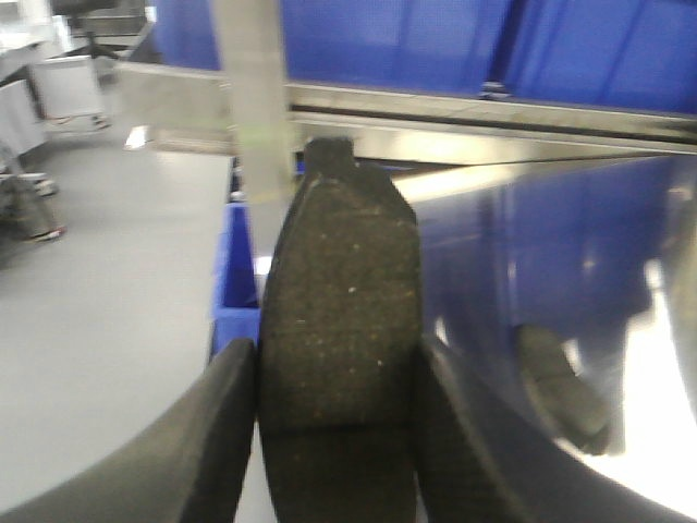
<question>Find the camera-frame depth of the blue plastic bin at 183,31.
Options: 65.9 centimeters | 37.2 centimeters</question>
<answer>65.9 centimeters</answer>
